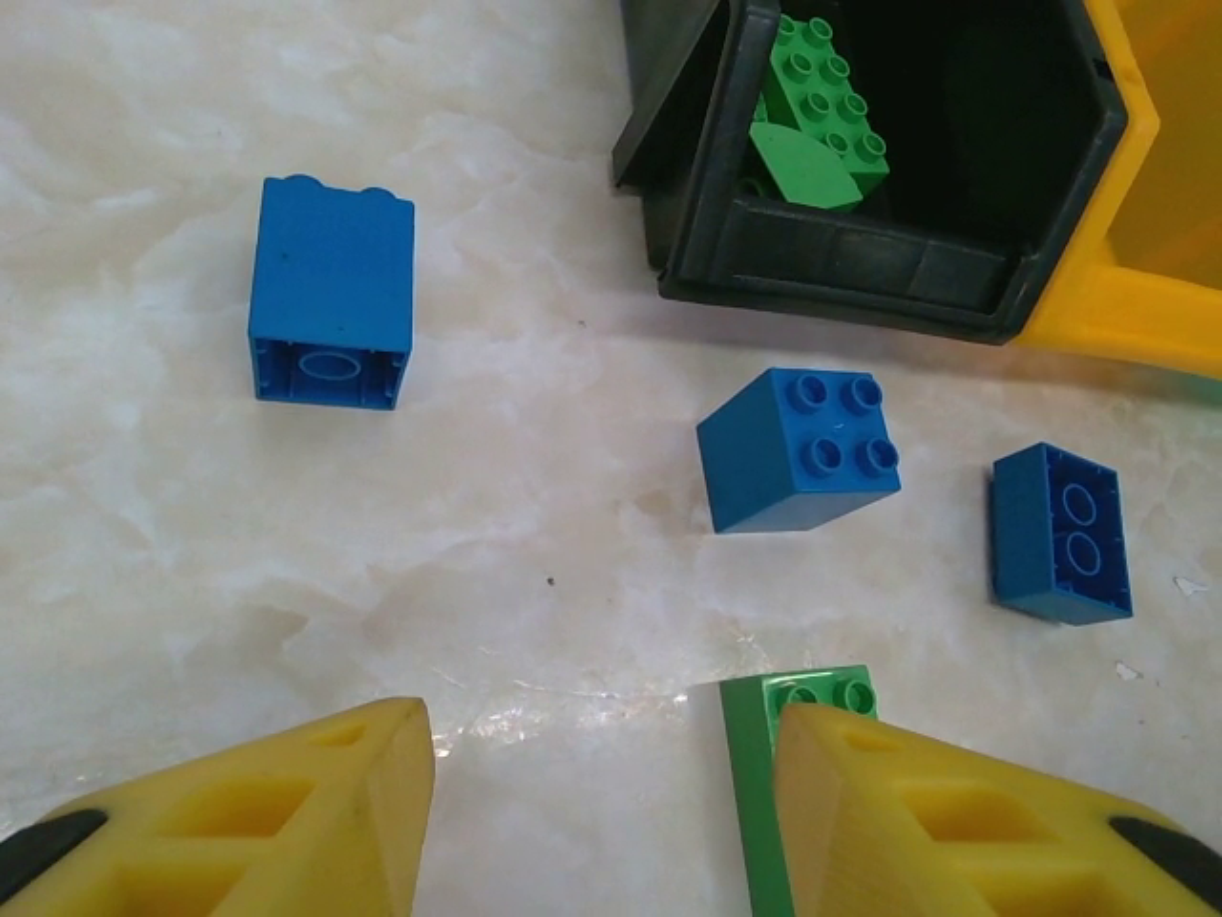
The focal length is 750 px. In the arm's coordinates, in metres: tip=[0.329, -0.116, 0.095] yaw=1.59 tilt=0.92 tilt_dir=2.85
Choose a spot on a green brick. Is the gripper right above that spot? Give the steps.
Green brick: at (753, 702)
Going straight down, the gripper lands at: (463, 758)
Error right in the picture ≈ 0.064 m
Error up in the picture ≈ 0.014 m
Picture right, in the arm's axes = (cos(yaw), sin(yaw)) = (cos(1.59), sin(1.59)) = (-0.019, 1.000)
Picture up, in the arm's axes = (-sin(yaw), cos(yaw)) = (-1.000, -0.019)
Move = error right * picture right + error up * picture up = 0.064 * (-0.019, 1.000) + 0.014 * (-1.000, -0.019) = (-0.015, 0.064) m
Goal = tip + move = (0.329, -0.116) + (-0.015, 0.064) = (0.314, -0.052) m
Distance to move = sqrt((-0.015)^2 + 0.064^2) = 0.066 m
Lined up (within 0.02 m)? 0.066 >= 0.02, so no
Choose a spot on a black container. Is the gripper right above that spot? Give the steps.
Black container: at (999, 113)
Going straight down, the gripper lands at: (463, 758)
Error right in the picture ≈ 0.139 m
Error up in the picture ≈ 0.187 m
Picture right, in the arm's axes = (cos(yaw), sin(yaw)) = (cos(1.59), sin(1.59)) = (-0.019, 1.000)
Picture up, in the arm's axes = (-sin(yaw), cos(yaw)) = (-1.000, -0.019)
Move = error right * picture right + error up * picture up = 0.139 * (-0.019, 1.000) + 0.187 * (-1.000, -0.019) = (-0.190, 0.135) m
Goal = tip + move = (0.329, -0.116) + (-0.190, 0.135) = (0.139, 0.019) m
Distance to move = sqrt((-0.190)^2 + 0.135^2) = 0.233 m
Lined up (within 0.02 m)? 0.233 >= 0.02, so no
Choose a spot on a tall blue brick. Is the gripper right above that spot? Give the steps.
Tall blue brick: at (1058, 524)
Going straight down, the gripper lands at: (463, 758)
Error right in the picture ≈ 0.173 m
Error up in the picture ≈ 0.070 m
Picture right, in the arm's axes = (cos(yaw), sin(yaw)) = (cos(1.59), sin(1.59)) = (-0.019, 1.000)
Picture up, in the arm's axes = (-sin(yaw), cos(yaw)) = (-1.000, -0.019)
Move = error right * picture right + error up * picture up = 0.173 * (-0.019, 1.000) + 0.070 * (-1.000, -0.019) = (-0.073, 0.172) m
Goal = tip + move = (0.329, -0.116) + (-0.073, 0.172) = (0.256, 0.056) m
Distance to move = sqrt((-0.073)^2 + 0.172^2) = 0.187 m
Lined up (within 0.02 m)? 0.187 >= 0.02, so no
